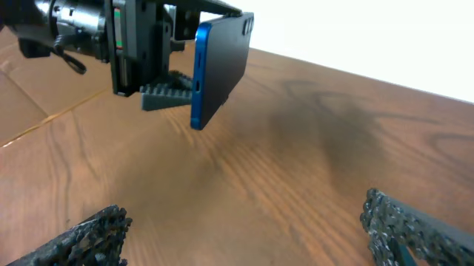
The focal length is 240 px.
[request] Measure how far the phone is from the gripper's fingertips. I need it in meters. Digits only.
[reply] 0.129
